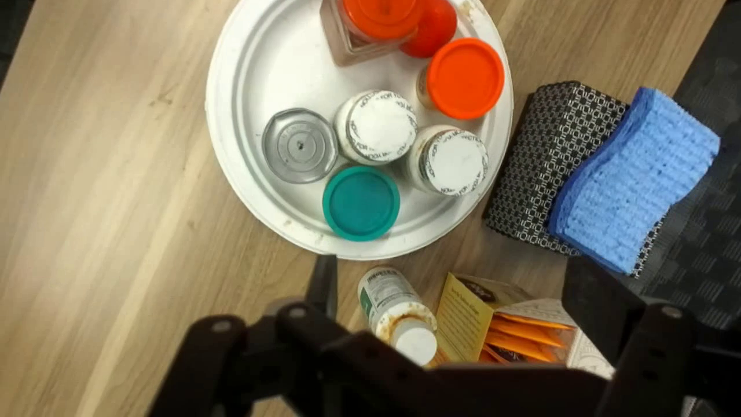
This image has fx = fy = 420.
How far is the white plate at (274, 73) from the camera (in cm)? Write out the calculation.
Real size ≈ 21.5 cm
Edge pixels: (209, 130), (509, 130)
Size in the image = 509 - 209 = 300 px
Depth = focal length * real size / size in the image = 420 * 21.5 / 300 = 30.1 cm
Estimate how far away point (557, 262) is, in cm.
37.3
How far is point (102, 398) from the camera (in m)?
0.322
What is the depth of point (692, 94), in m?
0.503
